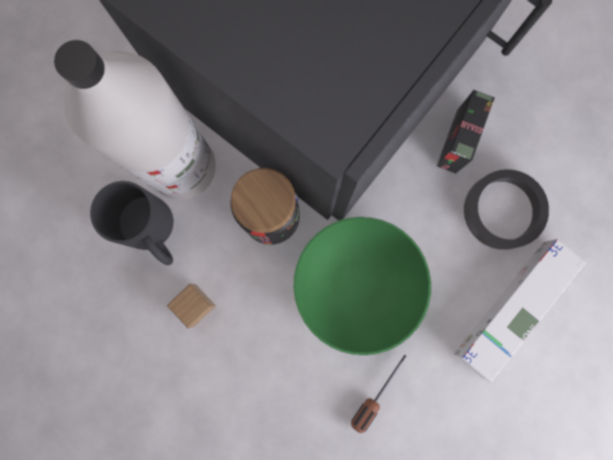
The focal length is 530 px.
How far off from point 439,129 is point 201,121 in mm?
307

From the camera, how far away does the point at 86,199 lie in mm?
675

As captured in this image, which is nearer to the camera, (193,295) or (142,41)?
(142,41)

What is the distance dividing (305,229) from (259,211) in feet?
0.436

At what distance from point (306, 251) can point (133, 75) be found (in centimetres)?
28.6

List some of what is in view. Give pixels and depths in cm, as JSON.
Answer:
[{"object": "jar", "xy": [265, 205], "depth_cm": 54.7}, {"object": "mug", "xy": [130, 217], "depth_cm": 66.8}, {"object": "screwdriver", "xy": [371, 407], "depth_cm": 62.3}]

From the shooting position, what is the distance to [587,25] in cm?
69.9

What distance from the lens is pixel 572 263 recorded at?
623 mm

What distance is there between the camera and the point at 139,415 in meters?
0.643

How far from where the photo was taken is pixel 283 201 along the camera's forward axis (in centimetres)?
54.7

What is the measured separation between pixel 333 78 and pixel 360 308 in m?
0.310

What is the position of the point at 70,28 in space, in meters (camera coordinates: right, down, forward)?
(-0.314, -0.268, 0.703)

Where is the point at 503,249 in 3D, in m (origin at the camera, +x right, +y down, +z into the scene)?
(0.247, 0.025, 0.662)

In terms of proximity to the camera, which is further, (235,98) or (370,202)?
(370,202)

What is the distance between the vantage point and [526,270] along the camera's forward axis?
64.0 cm

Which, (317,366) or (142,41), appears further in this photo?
(317,366)

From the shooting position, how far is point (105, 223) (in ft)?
2.029

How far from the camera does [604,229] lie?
667 millimetres
